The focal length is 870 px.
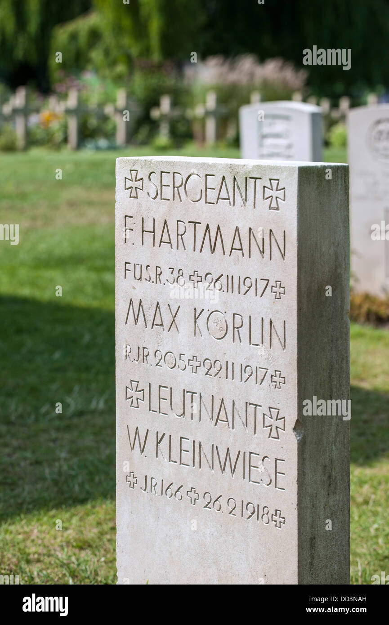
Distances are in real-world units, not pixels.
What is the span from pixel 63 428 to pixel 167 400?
2403 mm

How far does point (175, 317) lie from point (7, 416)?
9.10 feet

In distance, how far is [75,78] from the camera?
73.3ft

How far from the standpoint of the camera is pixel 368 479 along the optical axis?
4.53 m

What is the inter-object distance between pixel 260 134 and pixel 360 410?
3.47m

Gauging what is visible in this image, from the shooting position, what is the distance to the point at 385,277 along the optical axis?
8.20m

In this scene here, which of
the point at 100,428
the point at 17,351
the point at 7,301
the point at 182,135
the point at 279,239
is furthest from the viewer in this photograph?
the point at 182,135

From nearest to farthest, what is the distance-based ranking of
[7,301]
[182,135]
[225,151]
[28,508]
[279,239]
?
1. [279,239]
2. [28,508]
3. [7,301]
4. [225,151]
5. [182,135]

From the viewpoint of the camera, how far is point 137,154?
14945mm

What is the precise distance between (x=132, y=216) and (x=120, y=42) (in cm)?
1945

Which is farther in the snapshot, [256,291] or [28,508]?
[28,508]

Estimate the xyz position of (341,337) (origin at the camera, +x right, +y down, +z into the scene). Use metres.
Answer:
(0.46, 0.08, 2.71)

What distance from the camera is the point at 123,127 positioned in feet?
57.0

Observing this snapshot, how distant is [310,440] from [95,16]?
2212 centimetres

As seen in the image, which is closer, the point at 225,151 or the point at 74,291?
the point at 74,291

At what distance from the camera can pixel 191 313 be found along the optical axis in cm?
285

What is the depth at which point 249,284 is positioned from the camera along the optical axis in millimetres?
2674

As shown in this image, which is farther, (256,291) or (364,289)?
(364,289)

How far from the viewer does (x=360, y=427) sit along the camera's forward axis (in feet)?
17.4

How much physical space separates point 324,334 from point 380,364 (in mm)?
4079

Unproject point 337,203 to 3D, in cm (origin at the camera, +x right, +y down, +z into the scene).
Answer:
(43, -33, 261)

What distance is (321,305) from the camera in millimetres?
2617

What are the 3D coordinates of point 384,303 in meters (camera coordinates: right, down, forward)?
(1.74, -0.08, 7.98)
